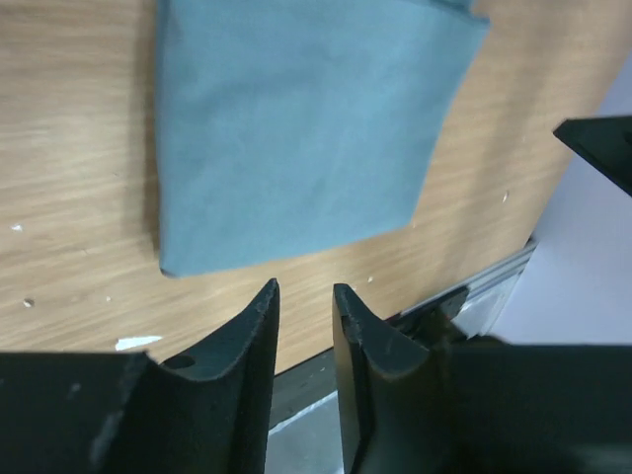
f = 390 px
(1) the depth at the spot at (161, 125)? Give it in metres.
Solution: around 0.201 m
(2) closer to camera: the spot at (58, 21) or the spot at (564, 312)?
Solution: the spot at (58, 21)
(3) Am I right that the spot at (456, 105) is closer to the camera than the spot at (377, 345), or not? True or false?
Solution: false
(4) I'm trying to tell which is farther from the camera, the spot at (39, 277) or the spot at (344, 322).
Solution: the spot at (39, 277)
